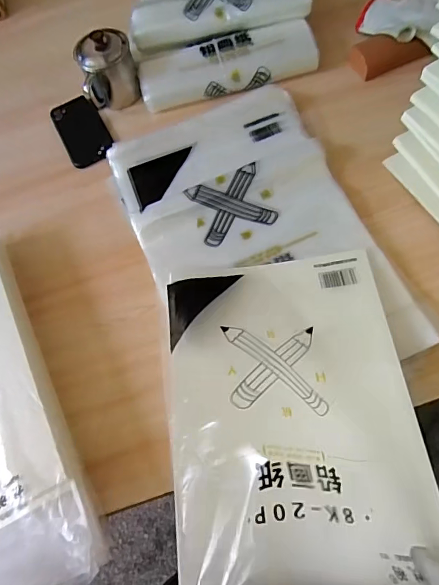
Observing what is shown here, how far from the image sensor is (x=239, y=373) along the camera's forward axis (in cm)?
44.4

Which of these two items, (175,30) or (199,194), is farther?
(175,30)

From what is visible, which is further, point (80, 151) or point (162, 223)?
point (80, 151)

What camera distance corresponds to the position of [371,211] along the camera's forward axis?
0.607m

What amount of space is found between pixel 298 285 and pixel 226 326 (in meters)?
0.111

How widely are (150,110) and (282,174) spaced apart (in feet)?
0.857

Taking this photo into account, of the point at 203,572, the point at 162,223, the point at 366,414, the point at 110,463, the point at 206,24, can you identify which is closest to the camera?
the point at 203,572

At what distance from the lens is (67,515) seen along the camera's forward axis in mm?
436

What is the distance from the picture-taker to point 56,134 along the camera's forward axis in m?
0.720

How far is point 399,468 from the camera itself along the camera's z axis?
40.8 centimetres

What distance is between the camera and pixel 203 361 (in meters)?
0.465

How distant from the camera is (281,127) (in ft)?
2.142

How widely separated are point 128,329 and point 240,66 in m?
0.461

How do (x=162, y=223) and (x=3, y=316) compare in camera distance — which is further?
(x=162, y=223)

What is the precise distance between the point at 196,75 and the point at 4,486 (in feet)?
2.102

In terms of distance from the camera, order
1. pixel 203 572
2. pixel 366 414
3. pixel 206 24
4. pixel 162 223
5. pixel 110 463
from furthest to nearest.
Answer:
1. pixel 206 24
2. pixel 162 223
3. pixel 110 463
4. pixel 366 414
5. pixel 203 572

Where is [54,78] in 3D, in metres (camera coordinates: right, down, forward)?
(-0.295, -0.383, 0.758)

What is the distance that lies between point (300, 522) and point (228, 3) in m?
0.724

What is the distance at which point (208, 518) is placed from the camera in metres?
0.384

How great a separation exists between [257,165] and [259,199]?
54 millimetres

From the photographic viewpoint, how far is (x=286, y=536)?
34.4 cm

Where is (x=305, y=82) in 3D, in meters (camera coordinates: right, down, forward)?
(0.142, -0.345, 0.695)

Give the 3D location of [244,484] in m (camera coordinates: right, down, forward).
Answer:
(0.022, 0.169, 0.374)
